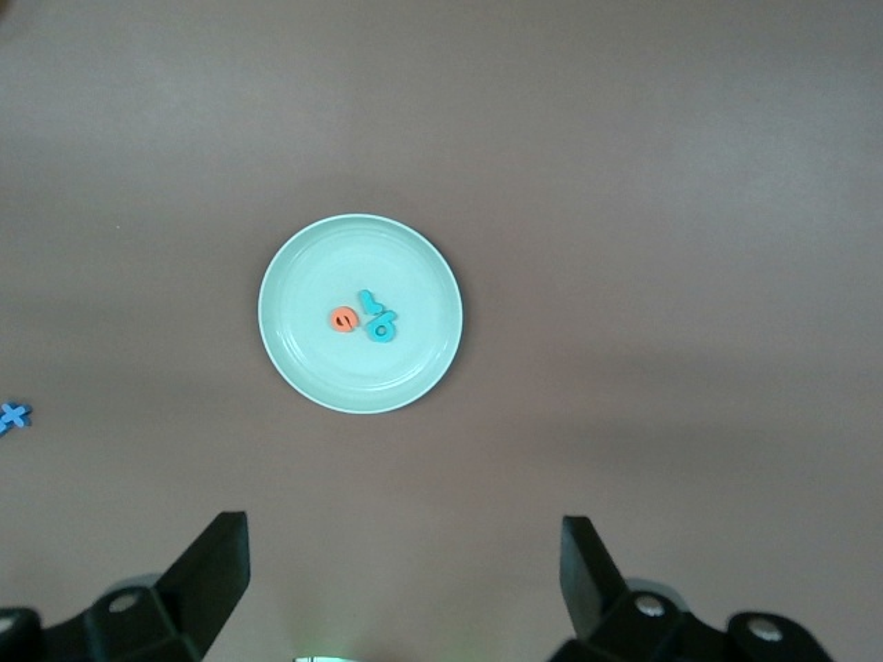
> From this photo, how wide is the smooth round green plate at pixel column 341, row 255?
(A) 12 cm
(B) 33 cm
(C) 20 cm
(C) 20 cm
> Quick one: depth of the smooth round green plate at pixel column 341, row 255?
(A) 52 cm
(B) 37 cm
(A) 52 cm
